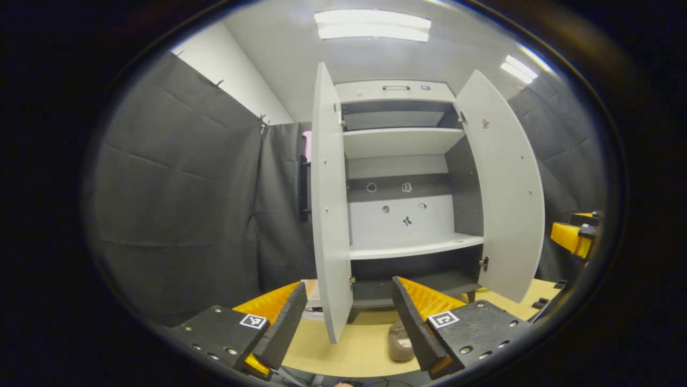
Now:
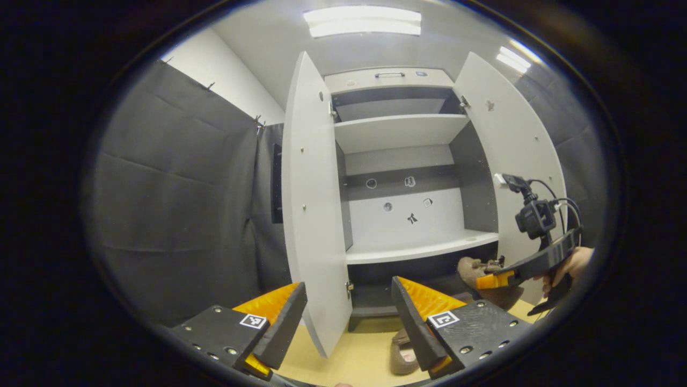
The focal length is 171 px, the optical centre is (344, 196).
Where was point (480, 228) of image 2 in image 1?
[468, 232]
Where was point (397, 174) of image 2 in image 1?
[395, 180]
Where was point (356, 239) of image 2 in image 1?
[356, 237]
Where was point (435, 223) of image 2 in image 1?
[427, 226]
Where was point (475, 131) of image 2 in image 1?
[469, 146]
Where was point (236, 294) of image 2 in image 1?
[237, 289]
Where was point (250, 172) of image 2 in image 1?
[254, 170]
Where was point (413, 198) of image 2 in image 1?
[409, 202]
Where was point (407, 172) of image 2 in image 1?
[405, 178]
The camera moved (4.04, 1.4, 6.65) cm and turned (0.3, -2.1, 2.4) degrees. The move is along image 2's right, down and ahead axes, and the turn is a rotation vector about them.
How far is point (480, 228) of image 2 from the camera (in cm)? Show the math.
In image 1: (468, 232)
Lens distortion: too large to triangulate
Estimated depth: about 48.9 cm
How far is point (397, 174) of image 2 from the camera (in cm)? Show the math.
In image 1: (395, 180)
Lens distortion: small
Without the rotation = (395, 180) rotated by (-0.3, 2.1, -2.4) degrees = (401, 178)
Parallax in x = 401 - 397 = 4 px, too small to triangulate
Estimated depth: about 75.1 cm
